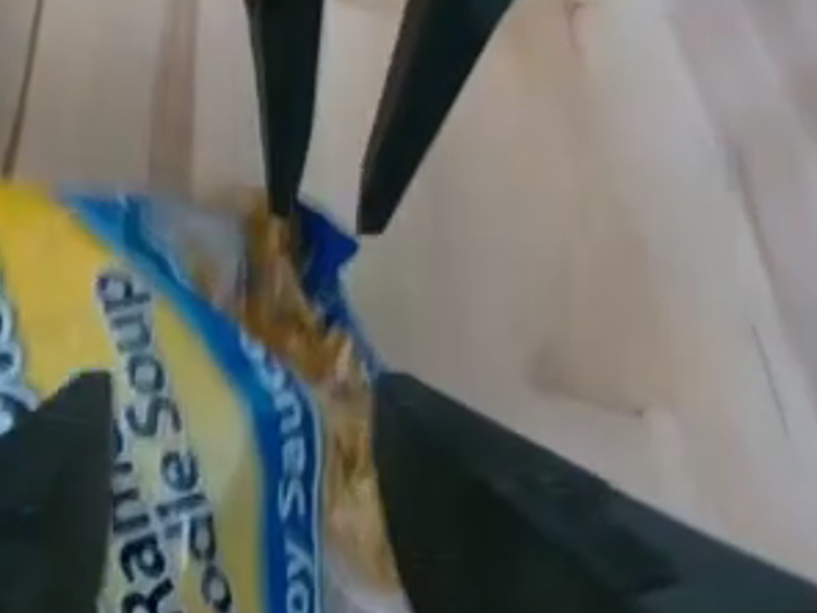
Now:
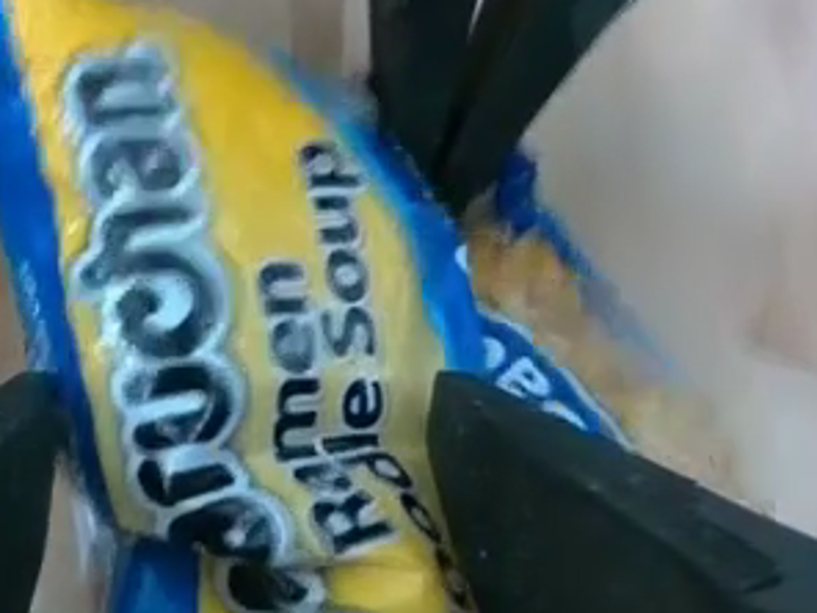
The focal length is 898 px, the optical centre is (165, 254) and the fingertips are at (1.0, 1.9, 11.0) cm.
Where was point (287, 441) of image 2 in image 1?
[121, 514]
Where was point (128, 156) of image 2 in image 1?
out of view
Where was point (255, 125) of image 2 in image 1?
[61, 272]
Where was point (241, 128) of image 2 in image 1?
[48, 277]
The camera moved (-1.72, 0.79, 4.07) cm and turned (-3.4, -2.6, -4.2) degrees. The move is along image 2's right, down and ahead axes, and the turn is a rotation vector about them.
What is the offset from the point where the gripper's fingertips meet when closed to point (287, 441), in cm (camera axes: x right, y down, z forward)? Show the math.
In image 1: (121, 514)
Lens distortion: small
With the camera's turn undone = (121, 514) rotated by (3.4, 2.6, 4.2) degrees = (145, 454)
Disparity in x = 145 - 287 = -142 px
Pixels from centre = 145 - 165 = -20 px
Depth = (focal length · move right - pixels from centre · move ahead) / disparity = (898 · (-1.72) - (-20) · 4.07) / (-142) = (-1544.56 - (-81.4)) / (-142) = -1463.16 / (-142) = 10.3 cm
Right of the camera = (x - centre x) · depth / focal length = (287 - 165) · 10.3 / 898 = 1.4 cm
Down from the camera = (y - centre y) · depth / focal length = (441 - 254) · 10.3 / 898 = 2.1 cm
Offset = (right, down, depth) - fingertips = (1.4, 2.1, 10.3) - (1.0, 1.9, 11.0) = (0.4, 0.2, -0.7) cm
Between the fingers? yes
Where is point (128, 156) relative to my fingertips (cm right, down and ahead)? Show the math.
In image 1: out of view, so can't triangulate
Estimated depth ≈ 10.6 cm
Right of the camera = (x - centre x) · depth / focal length = (128 - 165) · 10.6 / 898 = -0.4 cm
Down from the camera = (y - centre y) · depth / focal length = (156 - 254) · 10.6 / 898 = -1.2 cm
Offset = (right, down, depth) - fingertips = (-0.4, -1.2, 10.6) - (1.0, 1.9, 11.0) = (-1.4, -3.1, -0.4) cm
Between the fingers? no
